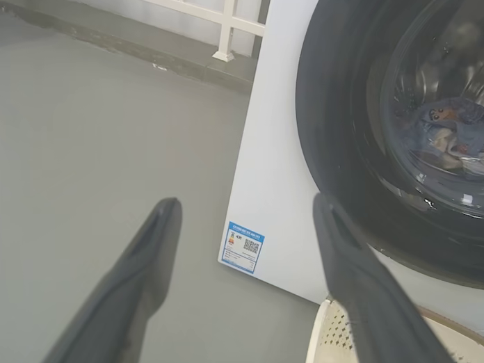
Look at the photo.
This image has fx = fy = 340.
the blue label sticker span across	68 mm
